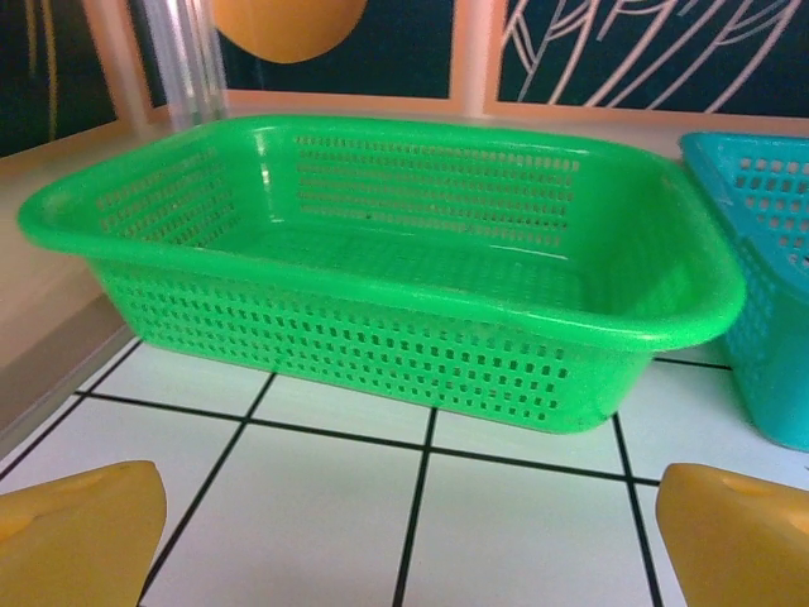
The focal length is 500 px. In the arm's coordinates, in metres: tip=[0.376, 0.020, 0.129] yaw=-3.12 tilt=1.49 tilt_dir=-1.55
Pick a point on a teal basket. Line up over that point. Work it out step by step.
Teal basket: at (754, 176)
Where the gripper would land: below the image
Error right in the image ≈ 0.268 m
Error up in the image ≈ 0.313 m
Image right, in the arm's axes = (cos(yaw), sin(yaw)) = (cos(-3.12), sin(-3.12)) = (-1.000, -0.022)
Image up, in the arm's axes = (-sin(yaw), cos(yaw)) = (0.022, -1.000)
Move = error right · image right + error up · image up = 0.268 · (-1.000, -0.022) + 0.313 · (0.022, -1.000) = (-0.261, -0.319) m
New position = tip + move = (0.376, 0.020) + (-0.261, -0.319) = (0.115, -0.299) m
Distance to move = √((-0.261)² + (-0.319)²) = 0.412 m
Lined up before moving (within 0.02 m)? 0.412 ≥ 0.02, so no
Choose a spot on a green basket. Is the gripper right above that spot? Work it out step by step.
Green basket: at (484, 272)
Where the gripper would land: below the image
Error right in the image ≈ 0.065 m
Error up in the image ≈ 0.293 m
Image right, in the arm's axes = (cos(yaw), sin(yaw)) = (cos(-3.12), sin(-3.12)) = (-1.000, -0.022)
Image up, in the arm's axes = (-sin(yaw), cos(yaw)) = (0.022, -1.000)
Move = error right · image right + error up · image up = 0.065 · (-1.000, -0.022) + 0.293 · (0.022, -1.000) = (-0.059, -0.294) m
New position = tip + move = (0.376, 0.020) + (-0.059, -0.294) = (0.317, -0.274) m
Distance to move = √((-0.059)² + (-0.294)²) = 0.300 m
Lined up (within 0.02 m)? 0.300 ≥ 0.02, so no
